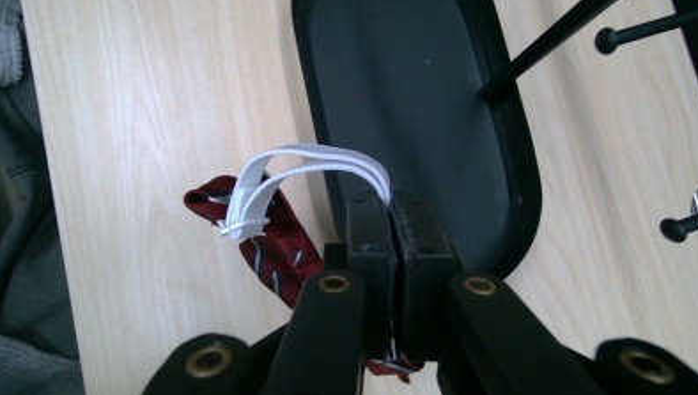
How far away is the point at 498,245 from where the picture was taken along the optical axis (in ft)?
1.00

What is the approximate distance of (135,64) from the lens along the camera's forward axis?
0.29 metres

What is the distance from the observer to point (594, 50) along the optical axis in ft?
1.09

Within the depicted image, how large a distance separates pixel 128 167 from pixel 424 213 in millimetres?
267

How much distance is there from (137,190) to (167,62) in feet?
0.34

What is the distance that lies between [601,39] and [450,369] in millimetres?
123

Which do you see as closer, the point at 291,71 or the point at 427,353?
the point at 427,353

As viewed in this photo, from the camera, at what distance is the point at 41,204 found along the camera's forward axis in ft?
1.17

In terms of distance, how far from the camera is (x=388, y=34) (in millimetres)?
313

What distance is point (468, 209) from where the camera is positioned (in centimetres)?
30.5

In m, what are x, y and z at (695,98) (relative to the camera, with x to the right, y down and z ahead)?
(0.304, -0.087, 0.338)

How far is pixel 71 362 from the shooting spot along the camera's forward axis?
380mm

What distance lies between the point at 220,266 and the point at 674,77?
16.38 inches

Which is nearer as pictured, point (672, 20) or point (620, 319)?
point (672, 20)

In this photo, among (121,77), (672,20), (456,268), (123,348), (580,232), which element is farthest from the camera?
(580,232)

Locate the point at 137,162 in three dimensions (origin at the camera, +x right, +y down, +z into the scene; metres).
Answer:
(-0.159, -0.027, 0.286)

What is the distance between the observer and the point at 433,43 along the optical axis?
316 millimetres

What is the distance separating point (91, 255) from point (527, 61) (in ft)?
1.08

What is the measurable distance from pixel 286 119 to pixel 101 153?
0.457 feet

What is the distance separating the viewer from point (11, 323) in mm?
349

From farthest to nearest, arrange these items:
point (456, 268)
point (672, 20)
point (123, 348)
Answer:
point (123, 348) > point (672, 20) > point (456, 268)

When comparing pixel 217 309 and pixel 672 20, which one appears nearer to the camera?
pixel 672 20

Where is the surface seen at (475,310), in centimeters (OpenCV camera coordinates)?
(2.1, 1.9, 6.3)
